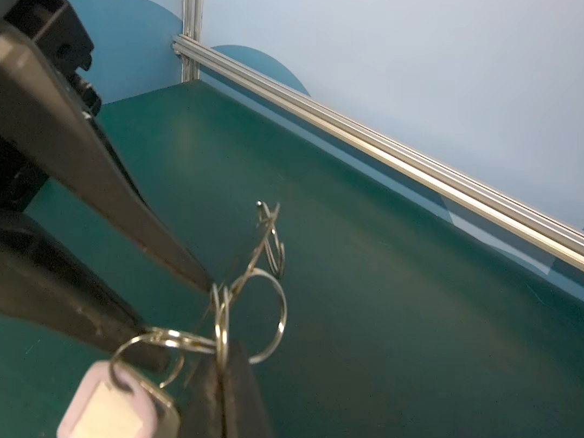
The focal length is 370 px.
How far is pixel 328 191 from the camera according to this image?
0.629m

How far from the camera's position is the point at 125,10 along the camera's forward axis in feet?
2.187

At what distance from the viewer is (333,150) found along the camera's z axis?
712 millimetres

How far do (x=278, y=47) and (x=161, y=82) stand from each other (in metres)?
0.327

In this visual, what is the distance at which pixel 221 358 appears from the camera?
0.087 metres

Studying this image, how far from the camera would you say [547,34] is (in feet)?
1.553

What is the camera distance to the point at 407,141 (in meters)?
0.632

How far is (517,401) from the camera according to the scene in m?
0.440

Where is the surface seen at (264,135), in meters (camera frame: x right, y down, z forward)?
(-0.055, -0.158, 0.719)

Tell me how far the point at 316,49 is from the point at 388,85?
0.147m

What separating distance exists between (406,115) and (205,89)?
18.13 inches

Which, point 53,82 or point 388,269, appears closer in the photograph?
point 53,82

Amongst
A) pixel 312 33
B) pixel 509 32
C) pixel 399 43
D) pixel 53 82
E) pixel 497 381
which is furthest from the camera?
pixel 312 33

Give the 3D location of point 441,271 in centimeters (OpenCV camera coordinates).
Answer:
(18.8, 5.8, 54.9)

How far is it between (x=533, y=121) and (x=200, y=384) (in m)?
0.565

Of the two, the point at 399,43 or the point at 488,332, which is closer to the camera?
the point at 488,332

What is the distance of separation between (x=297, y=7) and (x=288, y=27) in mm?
40

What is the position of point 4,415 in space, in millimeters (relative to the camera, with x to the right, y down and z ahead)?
(-246, 158, 298)

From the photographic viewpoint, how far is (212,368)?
87 mm

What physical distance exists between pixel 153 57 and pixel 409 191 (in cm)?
61.2

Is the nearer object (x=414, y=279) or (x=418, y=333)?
(x=418, y=333)

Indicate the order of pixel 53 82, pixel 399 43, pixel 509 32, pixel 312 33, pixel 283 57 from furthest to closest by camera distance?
pixel 283 57, pixel 312 33, pixel 399 43, pixel 509 32, pixel 53 82

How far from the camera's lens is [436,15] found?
52.6 centimetres
